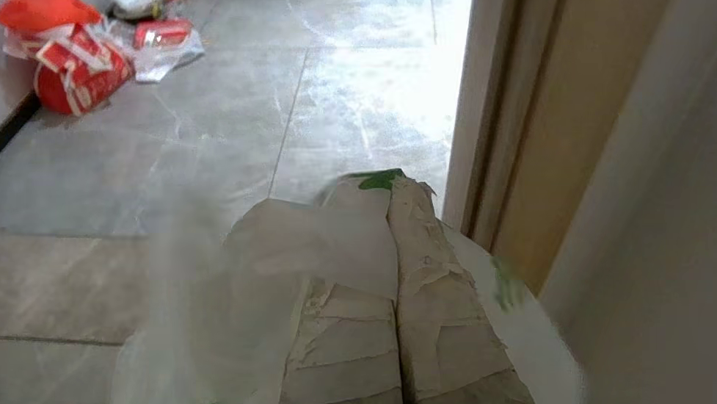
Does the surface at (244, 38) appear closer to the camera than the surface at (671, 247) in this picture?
no
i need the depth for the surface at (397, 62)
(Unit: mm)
The depth is 1478mm.
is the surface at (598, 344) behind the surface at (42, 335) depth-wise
no
